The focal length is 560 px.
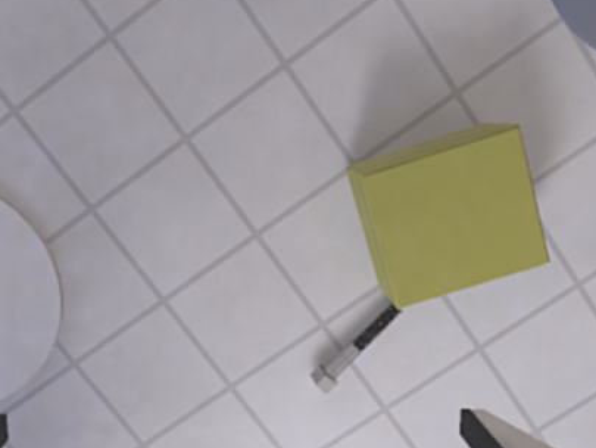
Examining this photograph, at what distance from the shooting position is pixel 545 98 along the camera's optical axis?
21.5 centimetres

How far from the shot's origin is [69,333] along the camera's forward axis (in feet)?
0.70

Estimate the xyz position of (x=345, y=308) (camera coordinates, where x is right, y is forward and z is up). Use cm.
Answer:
(1.8, 22.2, -3.3)

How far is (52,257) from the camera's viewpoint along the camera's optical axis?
204 millimetres

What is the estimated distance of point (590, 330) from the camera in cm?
23.5

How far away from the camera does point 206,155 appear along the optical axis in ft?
0.67

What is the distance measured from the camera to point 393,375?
0.753 ft

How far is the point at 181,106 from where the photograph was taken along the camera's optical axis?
0.659 feet

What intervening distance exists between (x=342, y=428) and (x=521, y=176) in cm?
11.9

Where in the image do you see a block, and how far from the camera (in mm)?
(449,212), 189 mm

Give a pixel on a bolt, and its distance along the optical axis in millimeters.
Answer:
[352, 351], 218 millimeters

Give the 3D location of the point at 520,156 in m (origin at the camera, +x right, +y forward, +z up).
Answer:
(0.070, 0.188, 0.021)

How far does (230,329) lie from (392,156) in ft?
0.29

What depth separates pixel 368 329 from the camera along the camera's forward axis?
0.22 meters
